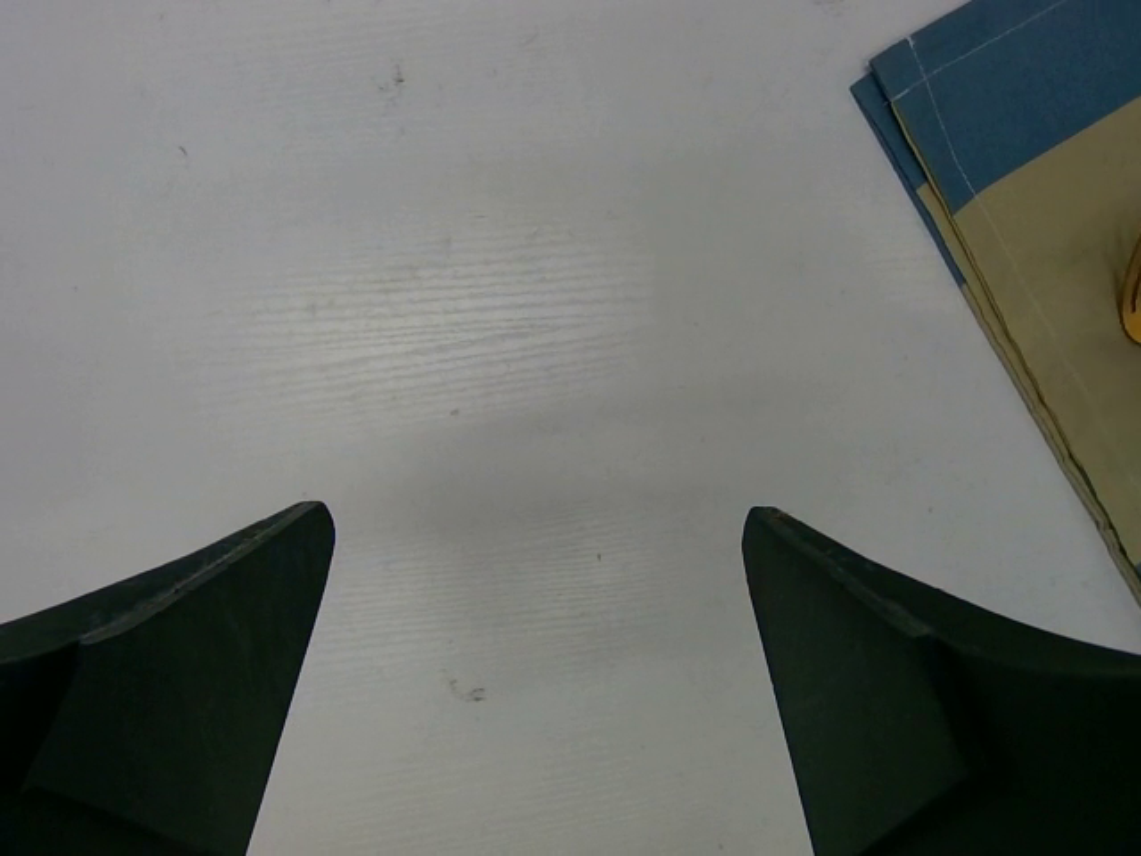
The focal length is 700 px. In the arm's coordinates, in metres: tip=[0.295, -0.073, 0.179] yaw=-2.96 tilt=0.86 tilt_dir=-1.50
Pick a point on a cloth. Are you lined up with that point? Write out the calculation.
Cloth: at (1004, 111)
Going straight down, the gripper lands at: (507, 466)
Gap right in the picture ≈ 0.228 m
Gap up in the picture ≈ 0.163 m
Picture right, in the arm's axes = (cos(yaw), sin(yaw)) = (cos(-2.96), sin(-2.96)) = (-0.984, -0.181)
Picture up, in the arm's axes = (-sin(yaw), cos(yaw)) = (0.181, -0.984)
Move = gap right × picture right + gap up × picture up = 0.228 × (-0.984, -0.181) + 0.163 × (0.181, -0.984) = (-0.195, -0.202) m
New position = tip + move = (0.295, -0.073) + (-0.195, -0.202) = (0.100, -0.275) m
Distance to move = √((-0.195)² + (-0.202)²) = 0.281 m
Lined up (within 0.02 m)? 0.281 ≥ 0.02, so no
